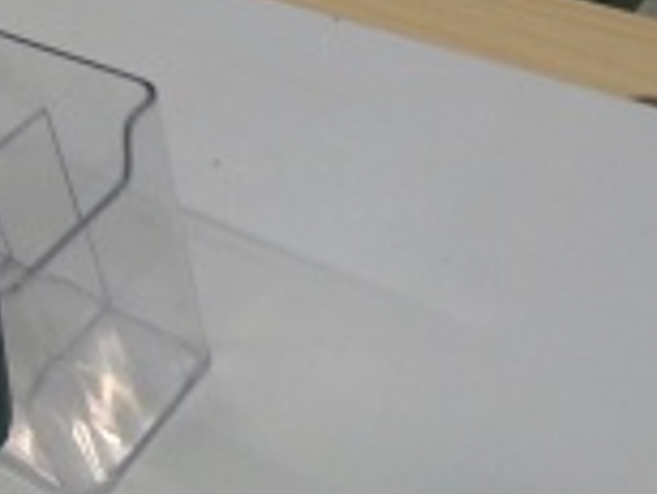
[request] farther from camera: point (324, 229) or point (70, 135)?
[reply] point (324, 229)
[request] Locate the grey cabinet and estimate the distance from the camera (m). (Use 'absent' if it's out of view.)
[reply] absent
[request] How far into the scene is point (641, 191), counting from the camera? Answer in m. Digits only.
[reply] 0.33
[request] I'm trying to tell which is farther from the camera, point (332, 354) or the box. (Use 'absent' if it's out of view.)
[reply] point (332, 354)
